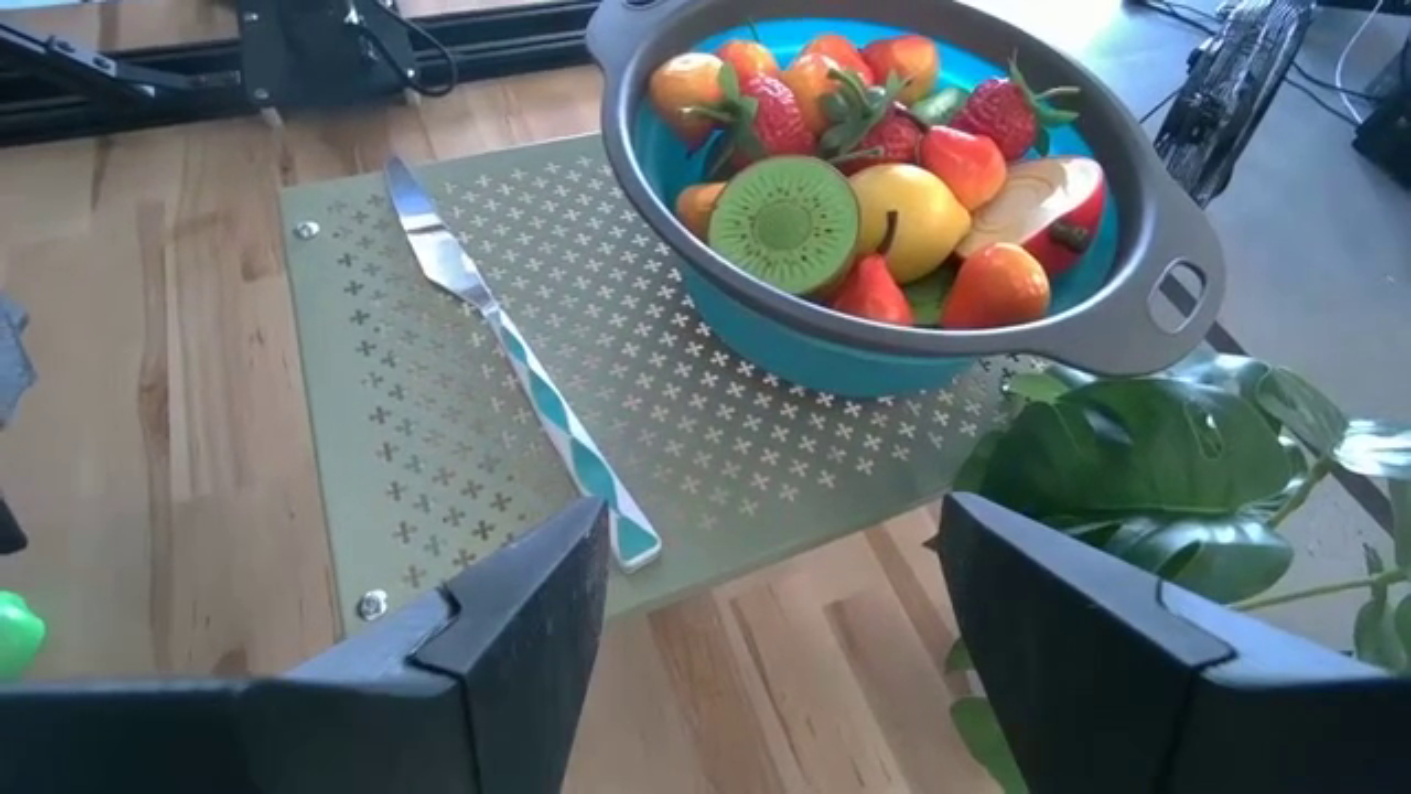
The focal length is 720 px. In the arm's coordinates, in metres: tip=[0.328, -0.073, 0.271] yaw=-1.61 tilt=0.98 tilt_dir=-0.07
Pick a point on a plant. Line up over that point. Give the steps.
Plant: pixel (1162, 464)
Spot straight below the gripper: (710, 782)
Offset right in the picture ≈ 0.125 m
Offset up in the picture ≈ 0.058 m
Picture right, in the arm's axes = (cos(yaw), sin(yaw)) = (cos(-1.61), sin(-1.61)) = (-0.039, -0.999)
Picture up, in the arm's axes = (-sin(yaw), cos(yaw)) = (0.999, -0.039)
Move = offset right · picture right + offset up · picture up = 0.125 · (-0.039, -0.999) + 0.058 · (0.999, -0.039) = (0.053, -0.127) m
Goal = tip + move = (0.328, -0.073) + (0.053, -0.127) = (0.381, -0.200) m
Length of the move = √(0.053² + (-0.127)²) = 0.138 m
Lined up before the move (within 0.02 m)? 0.138 ≥ 0.02, so no
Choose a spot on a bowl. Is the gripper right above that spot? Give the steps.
Bowl: pixel (1134, 342)
Spot straight below the gripper: (710, 782)
Offset right in the picture ≈ 0.113 m
Offset up in the picture ≈ 0.085 m
Picture right, in the arm's axes = (cos(yaw), sin(yaw)) = (cos(-1.61), sin(-1.61)) = (-0.039, -0.999)
Picture up, in the arm's axes = (-sin(yaw), cos(yaw)) = (0.999, -0.039)
Move = offset right · picture right + offset up · picture up = 0.113 · (-0.039, -0.999) + 0.085 · (0.999, -0.039) = (0.081, -0.116) m
Goal = tip + move = (0.328, -0.073) + (0.081, -0.116) = (0.409, -0.189) m
Length of the move = √(0.081² + (-0.116)²) = 0.141 m
Lined up (within 0.02 m)? 0.141 ≥ 0.02, so no
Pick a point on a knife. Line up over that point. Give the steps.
Knife: pixel (448, 265)
Spot straight below the gripper: (710, 782)
Offset right in the picture ≈ -0.118 m
Offset up in the picture ≈ 0.166 m
Picture right, in the arm's axes = (cos(yaw), sin(yaw)) = (cos(-1.61), sin(-1.61)) = (-0.039, -0.999)
Picture up, in the arm's axes = (-sin(yaw), cos(yaw)) = (0.999, -0.039)
Move = offset right · picture right + offset up · picture up = -0.118 · (-0.039, -0.999) + 0.166 · (0.999, -0.039) = (0.170, 0.111) m
Goal = tip + move = (0.328, -0.073) + (0.170, 0.111) = (0.498, 0.038) m
Length of the move = √(0.170² + 0.111²) = 0.203 m
Lined up before the move (within 0.02 m)? 0.203 ≥ 0.02, so no
